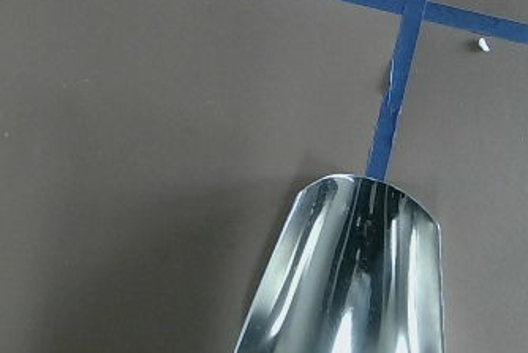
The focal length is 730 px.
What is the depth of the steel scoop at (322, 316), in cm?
34.6
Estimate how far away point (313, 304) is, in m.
0.339
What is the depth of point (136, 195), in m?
0.364
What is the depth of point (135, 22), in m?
0.370
